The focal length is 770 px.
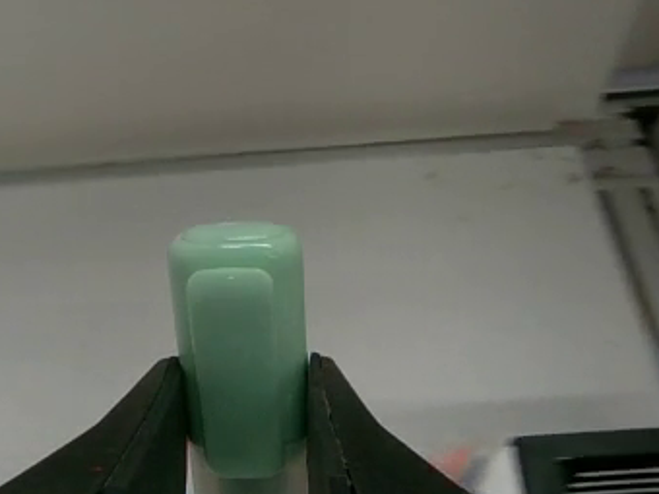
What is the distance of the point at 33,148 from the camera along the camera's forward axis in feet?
1.879

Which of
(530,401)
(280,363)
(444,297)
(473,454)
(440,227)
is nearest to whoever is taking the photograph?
(280,363)

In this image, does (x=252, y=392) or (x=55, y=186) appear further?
(x=55, y=186)

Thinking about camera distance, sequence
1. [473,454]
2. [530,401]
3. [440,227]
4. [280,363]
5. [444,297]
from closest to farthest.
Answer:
[280,363] → [473,454] → [530,401] → [444,297] → [440,227]

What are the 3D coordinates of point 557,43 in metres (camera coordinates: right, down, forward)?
(0.154, -0.138, 0.535)

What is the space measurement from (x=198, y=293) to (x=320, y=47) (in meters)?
0.424

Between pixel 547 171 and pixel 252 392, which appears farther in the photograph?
pixel 547 171

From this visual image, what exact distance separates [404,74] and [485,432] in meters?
0.253

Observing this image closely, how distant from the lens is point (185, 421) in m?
0.128

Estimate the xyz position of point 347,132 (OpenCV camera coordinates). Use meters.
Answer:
(0.013, -0.086, 0.587)

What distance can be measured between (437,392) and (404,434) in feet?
0.113

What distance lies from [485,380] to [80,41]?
1.109 ft

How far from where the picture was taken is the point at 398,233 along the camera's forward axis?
533mm

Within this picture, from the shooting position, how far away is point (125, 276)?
51.4 cm

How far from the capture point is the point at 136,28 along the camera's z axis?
0.495m

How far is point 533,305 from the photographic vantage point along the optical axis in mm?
497

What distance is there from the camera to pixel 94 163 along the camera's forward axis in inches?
23.00

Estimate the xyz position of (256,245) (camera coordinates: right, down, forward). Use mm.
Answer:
(-12, 0, 122)

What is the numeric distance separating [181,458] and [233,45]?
1.407ft

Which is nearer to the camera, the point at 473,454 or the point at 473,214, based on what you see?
the point at 473,454

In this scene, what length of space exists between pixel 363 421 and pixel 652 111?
58.9 cm

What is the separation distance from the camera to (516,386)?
46.2cm

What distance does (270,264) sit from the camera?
12.2 centimetres
